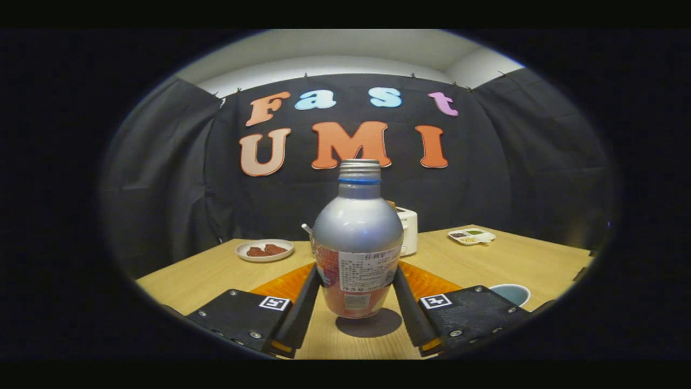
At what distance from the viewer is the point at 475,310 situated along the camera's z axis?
0.053 meters

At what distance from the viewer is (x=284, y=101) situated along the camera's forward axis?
80.7 centimetres

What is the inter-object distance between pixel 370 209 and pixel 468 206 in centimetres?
86.9

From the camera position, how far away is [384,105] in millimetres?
767

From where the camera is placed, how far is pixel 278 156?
812 mm

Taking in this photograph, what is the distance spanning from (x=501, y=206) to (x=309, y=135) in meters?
1.130

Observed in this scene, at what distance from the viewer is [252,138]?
822mm

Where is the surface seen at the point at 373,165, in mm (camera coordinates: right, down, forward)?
(15, -27, 110)

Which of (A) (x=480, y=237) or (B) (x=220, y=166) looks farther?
(B) (x=220, y=166)

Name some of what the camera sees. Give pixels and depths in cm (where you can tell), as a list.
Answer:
- white appliance (408, 229): 45.6 cm
- small white tray (471, 235): 51.1 cm
- white plate (265, 250): 53.5 cm
- wooden table (216, 276): 34.4 cm
- silver bottle (358, 227): 10.3 cm
- pale blue cup (512, 293)

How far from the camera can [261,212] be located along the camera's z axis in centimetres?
83.7

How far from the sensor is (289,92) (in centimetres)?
80.6

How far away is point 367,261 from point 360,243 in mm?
15

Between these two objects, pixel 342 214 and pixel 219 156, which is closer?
pixel 342 214

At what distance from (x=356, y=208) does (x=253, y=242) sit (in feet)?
2.145

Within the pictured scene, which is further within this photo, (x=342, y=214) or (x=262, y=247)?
(x=262, y=247)

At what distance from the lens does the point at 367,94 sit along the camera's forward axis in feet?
2.542

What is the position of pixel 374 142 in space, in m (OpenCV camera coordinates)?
(0.116, -0.312, 0.770)
